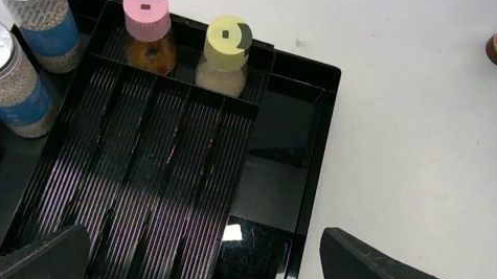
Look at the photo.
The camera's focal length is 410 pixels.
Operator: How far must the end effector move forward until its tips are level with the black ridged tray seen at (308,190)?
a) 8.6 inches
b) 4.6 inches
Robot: a
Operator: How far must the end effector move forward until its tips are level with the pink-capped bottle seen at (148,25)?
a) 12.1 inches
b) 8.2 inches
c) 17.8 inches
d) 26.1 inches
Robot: a
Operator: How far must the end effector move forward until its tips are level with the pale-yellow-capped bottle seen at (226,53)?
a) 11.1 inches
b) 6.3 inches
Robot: a
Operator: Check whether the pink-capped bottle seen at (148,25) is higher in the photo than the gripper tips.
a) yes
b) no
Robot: a
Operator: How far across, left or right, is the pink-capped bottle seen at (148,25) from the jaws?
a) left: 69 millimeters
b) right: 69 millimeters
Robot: a
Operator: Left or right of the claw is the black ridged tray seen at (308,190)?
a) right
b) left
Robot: a
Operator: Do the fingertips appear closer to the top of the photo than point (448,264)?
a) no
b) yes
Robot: b
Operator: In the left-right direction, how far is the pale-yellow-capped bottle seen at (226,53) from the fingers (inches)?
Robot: Right: 0.4 inches.
